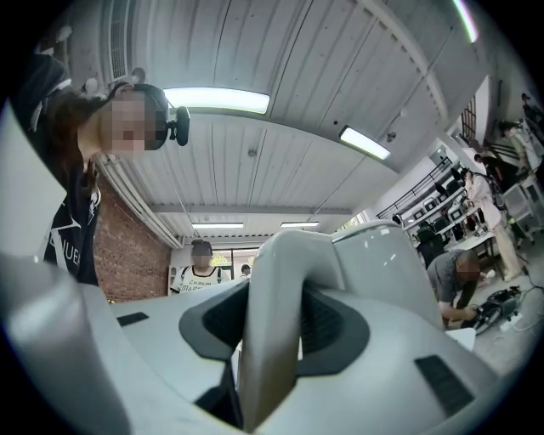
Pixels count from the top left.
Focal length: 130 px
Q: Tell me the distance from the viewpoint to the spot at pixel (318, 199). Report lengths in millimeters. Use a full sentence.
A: From the lens, the spot at pixel (318, 199) is about 3274 millimeters away.
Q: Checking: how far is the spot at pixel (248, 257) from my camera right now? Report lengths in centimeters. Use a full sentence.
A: From where the picture was taken, the spot at pixel (248, 257) is about 451.4 centimeters away.
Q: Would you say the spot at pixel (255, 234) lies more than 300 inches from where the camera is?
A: no
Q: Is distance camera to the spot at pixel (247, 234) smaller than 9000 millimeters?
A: yes
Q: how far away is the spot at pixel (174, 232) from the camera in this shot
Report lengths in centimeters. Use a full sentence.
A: In camera coordinates, the spot at pixel (174, 232) has a depth of 360.8 centimeters.
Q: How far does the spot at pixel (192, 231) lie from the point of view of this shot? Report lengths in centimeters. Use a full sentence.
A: The range from the camera to the spot at pixel (192, 231) is 374.9 centimeters.
